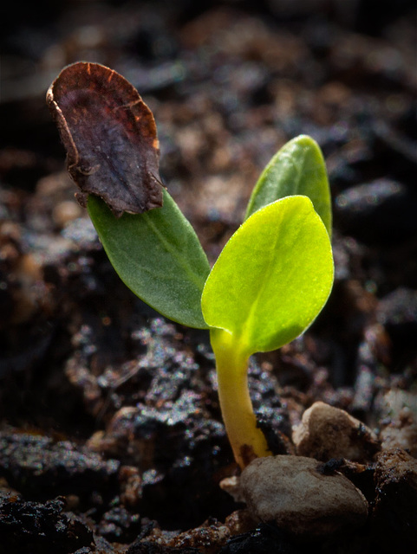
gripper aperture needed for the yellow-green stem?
0.3 cm.

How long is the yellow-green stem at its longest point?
1.6 cm.

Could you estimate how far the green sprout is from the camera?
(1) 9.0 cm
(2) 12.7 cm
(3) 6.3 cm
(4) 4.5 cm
1

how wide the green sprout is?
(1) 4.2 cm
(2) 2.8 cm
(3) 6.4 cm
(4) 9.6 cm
2

